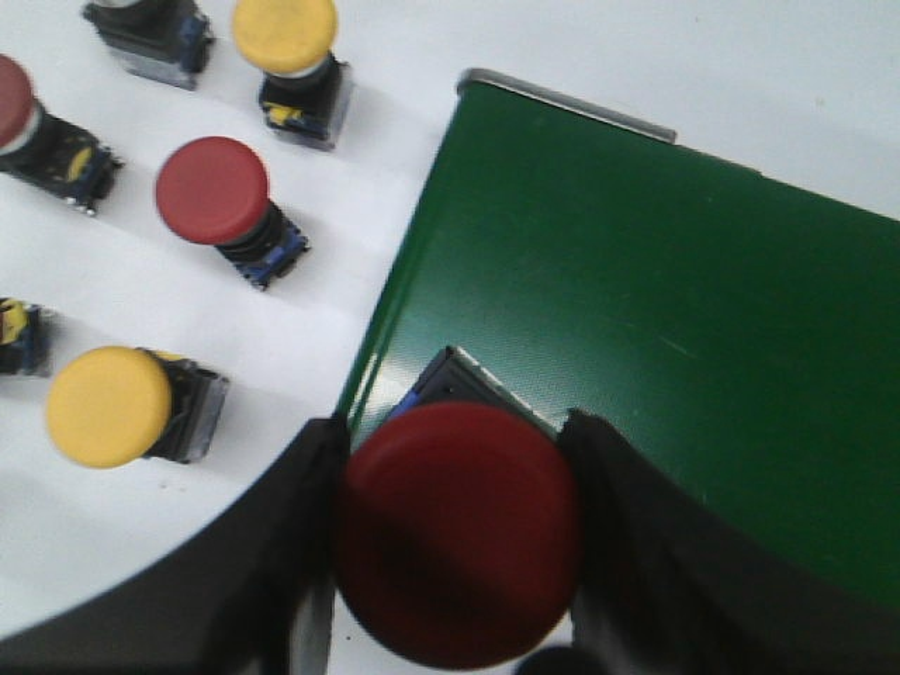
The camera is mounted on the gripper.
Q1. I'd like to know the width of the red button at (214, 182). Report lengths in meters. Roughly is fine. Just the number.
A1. 0.04

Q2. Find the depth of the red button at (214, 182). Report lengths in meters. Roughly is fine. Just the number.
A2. 0.23

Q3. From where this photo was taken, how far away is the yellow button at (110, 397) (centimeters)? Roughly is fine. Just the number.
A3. 22

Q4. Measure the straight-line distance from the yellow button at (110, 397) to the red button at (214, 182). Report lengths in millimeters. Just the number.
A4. 77

